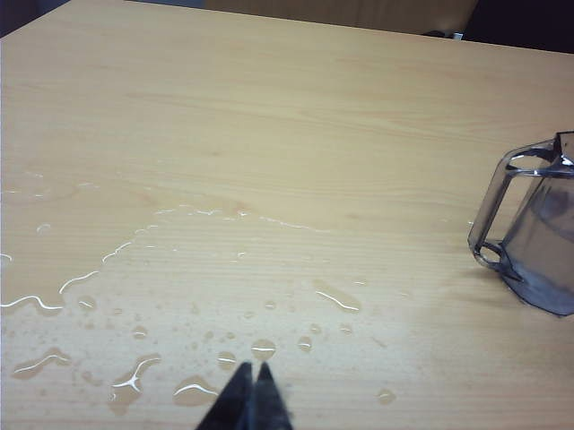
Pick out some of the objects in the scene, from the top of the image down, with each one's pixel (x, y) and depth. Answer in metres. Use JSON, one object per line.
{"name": "water droplet", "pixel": [43, 228], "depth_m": 0.288}
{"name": "transparent gray plastic mug", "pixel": [535, 257], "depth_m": 0.264}
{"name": "water droplet", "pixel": [345, 302], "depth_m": 0.267}
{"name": "water droplet", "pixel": [87, 303], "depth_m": 0.244}
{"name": "water droplet", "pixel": [140, 332], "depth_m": 0.232}
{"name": "water droplet", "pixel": [304, 343], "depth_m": 0.239}
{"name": "water droplet", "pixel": [264, 349], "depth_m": 0.233}
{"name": "water droplet", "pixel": [227, 361], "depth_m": 0.225}
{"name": "water droplet", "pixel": [30, 369], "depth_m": 0.209}
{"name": "water droplet", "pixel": [87, 375], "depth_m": 0.210}
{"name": "water droplet", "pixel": [127, 388], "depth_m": 0.207}
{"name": "water droplet", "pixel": [194, 391], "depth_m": 0.210}
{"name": "water droplet", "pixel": [385, 396], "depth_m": 0.220}

